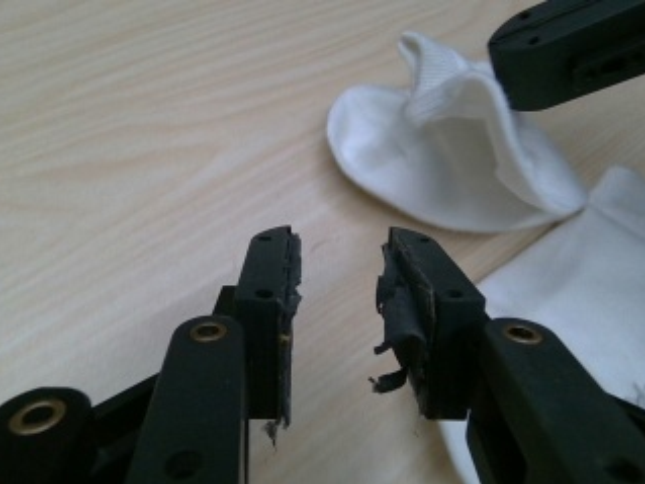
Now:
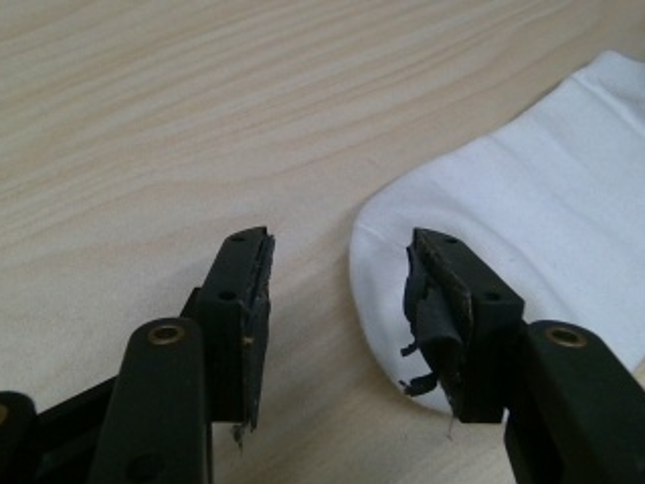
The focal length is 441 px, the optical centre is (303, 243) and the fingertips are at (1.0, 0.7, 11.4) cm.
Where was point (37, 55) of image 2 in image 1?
[32, 42]
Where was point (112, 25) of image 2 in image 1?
[91, 21]
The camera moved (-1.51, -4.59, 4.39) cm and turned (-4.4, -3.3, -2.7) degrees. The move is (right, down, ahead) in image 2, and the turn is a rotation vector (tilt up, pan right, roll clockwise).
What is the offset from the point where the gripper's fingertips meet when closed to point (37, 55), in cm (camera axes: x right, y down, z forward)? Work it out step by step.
In image 1: (32, 42)
Lens distortion: small
Without the rotation = (32, 42) rotated by (4.4, 3.3, 2.7) degrees = (67, -5)
Parallax in y = -5 - 55 = -60 px
Pixels from centre = -5 - 243 = -248 px
Depth = (focal length · move down - pixels from centre · move ahead) / parallax = (441 · (-4.59) - (-248) · 4.39) / (-60) = (-2024.19 - (-1088.72)) / (-60) = -935.47 / (-60) = 15.6 cm
Right of the camera ≈ -9.6 cm
Down from the camera ≈ -6.7 cm
From the fingertips = (right, down, depth) - fingertips = (-9.6, -6.7, 15.6) - (1.0, 0.7, 11.4) = (-10.6, -7.4, 4.2) cm
Between the fingers? no
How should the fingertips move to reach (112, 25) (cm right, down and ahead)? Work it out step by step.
In image 1: (91, 21)
Lens distortion: small
Without the rotation = (91, 21) rotated by (4.4, 3.3, 2.7) degrees = (125, -26)
Parallax in y = -26 - 25 = -51 px
Pixels from centre = -26 - 243 = -269 px
Depth = (focal length · move down - pixels from centre · move ahead) / parallax = (441 · (-4.59) - (-269) · 4.39) / (-51) = (-2024.19 - (-1180.91)) / (-51) = -843.28 / (-51) = 16.5 cm
Right of the camera = (x - centre x) · depth / focal length = (112 - 303) · 16.5 / 441 = -7.1 cm
Down from the camera = (y - centre y) · depth / focal length = (25 - 243) · 16.5 / 441 = -8.2 cm
From the fingertips = (right, down, depth) - fingertips = (-7.1, -8.2, 16.5) - (1.0, 0.7, 11.4) = (-8.1, -8.9, 5.1) cm
Between the fingers? no
